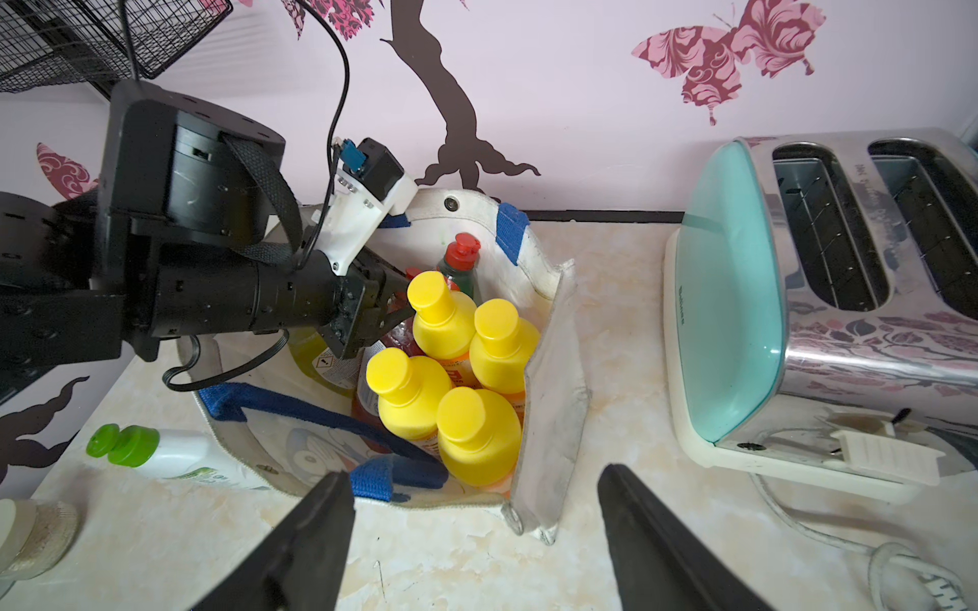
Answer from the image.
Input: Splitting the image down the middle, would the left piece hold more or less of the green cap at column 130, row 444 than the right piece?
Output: more
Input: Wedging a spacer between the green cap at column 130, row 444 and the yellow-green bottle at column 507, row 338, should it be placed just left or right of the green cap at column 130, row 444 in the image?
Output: right
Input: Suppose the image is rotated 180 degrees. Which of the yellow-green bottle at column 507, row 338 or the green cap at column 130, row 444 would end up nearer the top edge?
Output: the green cap
